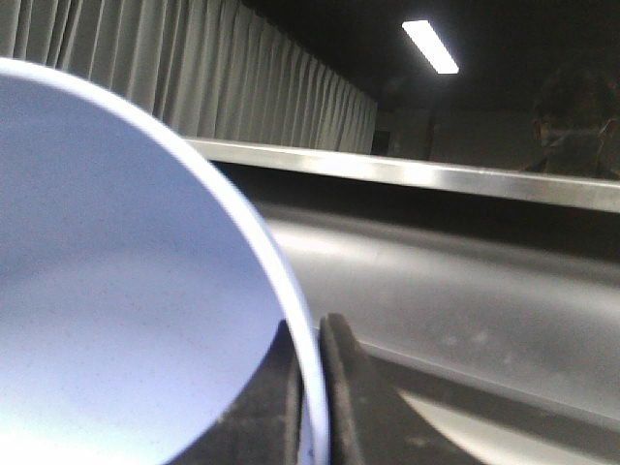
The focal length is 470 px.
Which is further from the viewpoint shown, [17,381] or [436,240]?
[436,240]

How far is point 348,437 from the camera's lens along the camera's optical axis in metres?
0.068

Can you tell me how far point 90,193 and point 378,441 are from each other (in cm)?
11.1

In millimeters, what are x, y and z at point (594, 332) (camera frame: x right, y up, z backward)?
(163, -64, -279)

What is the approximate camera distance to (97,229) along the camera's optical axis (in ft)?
0.479

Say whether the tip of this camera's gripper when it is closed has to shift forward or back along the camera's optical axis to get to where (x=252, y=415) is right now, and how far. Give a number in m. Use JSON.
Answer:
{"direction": "back", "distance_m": 0.044}

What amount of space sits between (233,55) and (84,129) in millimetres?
2708

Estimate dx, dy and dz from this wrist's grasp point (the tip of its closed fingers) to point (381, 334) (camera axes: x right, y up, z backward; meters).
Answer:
(0.043, -0.042, -0.194)

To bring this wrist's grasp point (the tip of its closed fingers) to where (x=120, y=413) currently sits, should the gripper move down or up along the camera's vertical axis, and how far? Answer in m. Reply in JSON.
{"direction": "down", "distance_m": 0.028}

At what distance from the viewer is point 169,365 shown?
0.485 ft

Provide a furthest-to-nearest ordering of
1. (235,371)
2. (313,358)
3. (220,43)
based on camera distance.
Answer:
(220,43)
(235,371)
(313,358)

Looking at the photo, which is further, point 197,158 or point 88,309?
point 88,309

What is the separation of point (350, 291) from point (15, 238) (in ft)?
0.755

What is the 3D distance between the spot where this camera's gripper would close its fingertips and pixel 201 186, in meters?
0.051

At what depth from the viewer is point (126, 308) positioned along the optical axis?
0.150 meters

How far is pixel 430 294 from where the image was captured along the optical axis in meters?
0.321

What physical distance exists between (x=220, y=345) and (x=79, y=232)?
56 millimetres

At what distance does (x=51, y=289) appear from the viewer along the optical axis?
5.97 inches

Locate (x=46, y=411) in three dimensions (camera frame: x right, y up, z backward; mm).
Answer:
(-83, -59, -150)

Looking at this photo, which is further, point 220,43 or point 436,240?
point 220,43

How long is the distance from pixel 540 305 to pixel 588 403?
0.198 feet

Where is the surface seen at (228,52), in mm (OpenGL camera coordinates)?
(-465, 922, -2590)

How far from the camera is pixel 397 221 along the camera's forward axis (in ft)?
1.167

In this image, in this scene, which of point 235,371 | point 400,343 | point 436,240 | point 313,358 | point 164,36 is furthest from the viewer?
point 164,36

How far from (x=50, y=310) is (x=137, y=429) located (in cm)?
4.6

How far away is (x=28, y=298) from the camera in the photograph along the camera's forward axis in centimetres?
15.1

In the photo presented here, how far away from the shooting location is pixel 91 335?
15.2 centimetres
